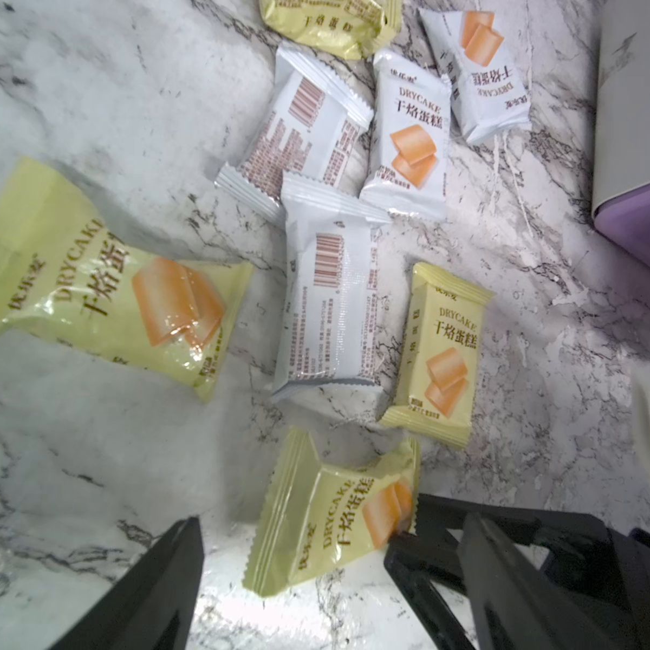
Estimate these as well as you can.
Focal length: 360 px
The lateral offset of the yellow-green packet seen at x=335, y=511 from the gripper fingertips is 0.3 centimetres right.
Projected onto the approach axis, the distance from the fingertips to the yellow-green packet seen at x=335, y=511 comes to 2.4 centimetres.
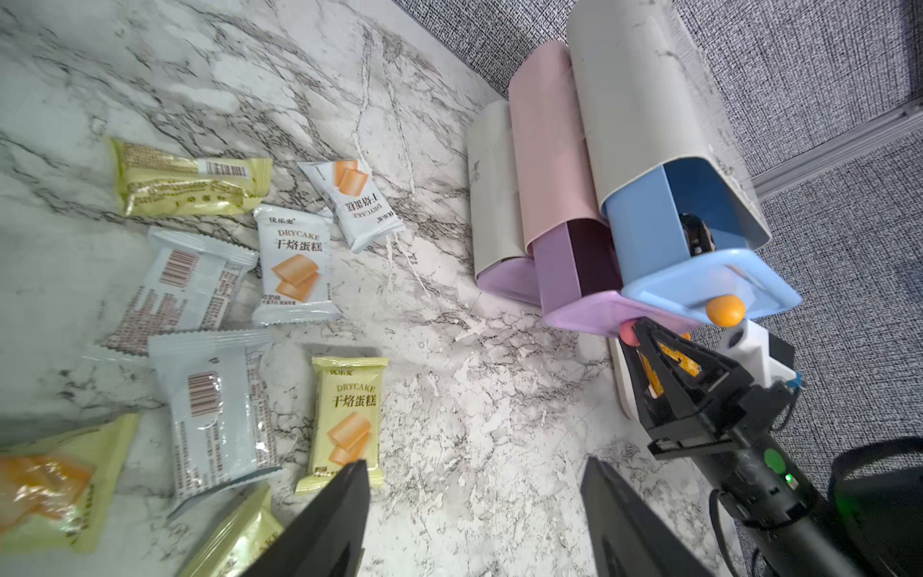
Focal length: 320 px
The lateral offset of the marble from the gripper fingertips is 14.4 centimetres left.
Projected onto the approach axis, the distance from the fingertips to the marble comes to 30.3 centimetres.
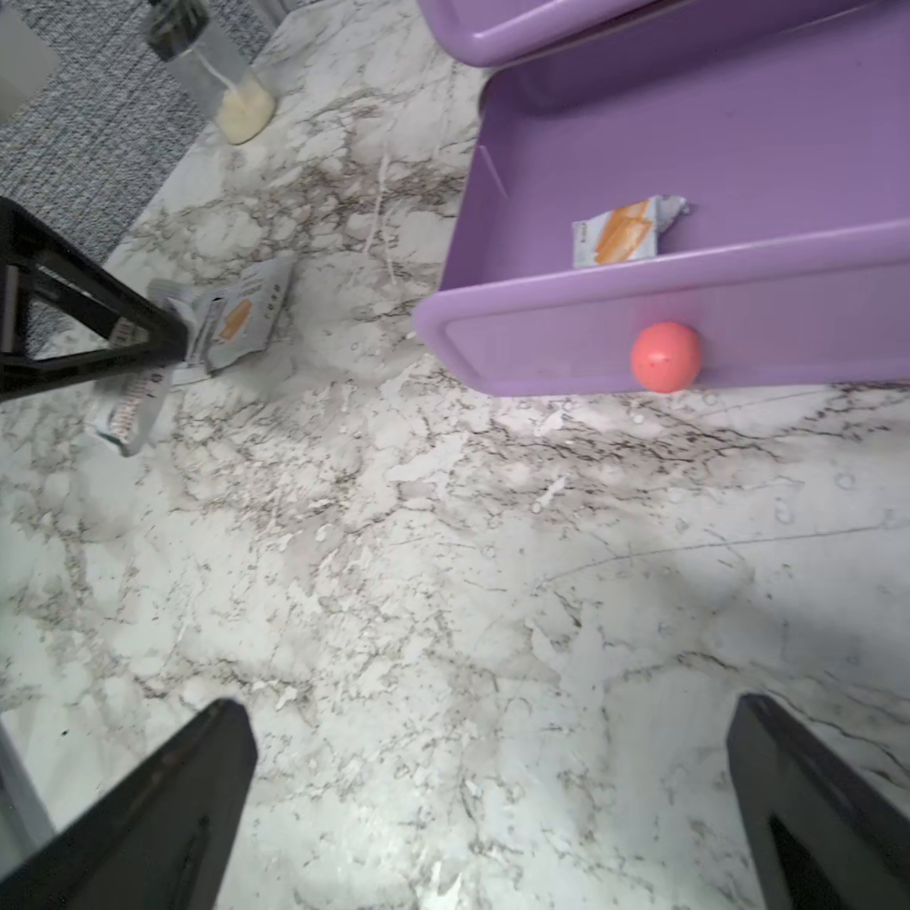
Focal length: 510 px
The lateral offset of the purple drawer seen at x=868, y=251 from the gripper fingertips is 10.0 centimetres right.
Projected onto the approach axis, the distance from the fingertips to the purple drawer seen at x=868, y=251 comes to 8.0 centimetres.
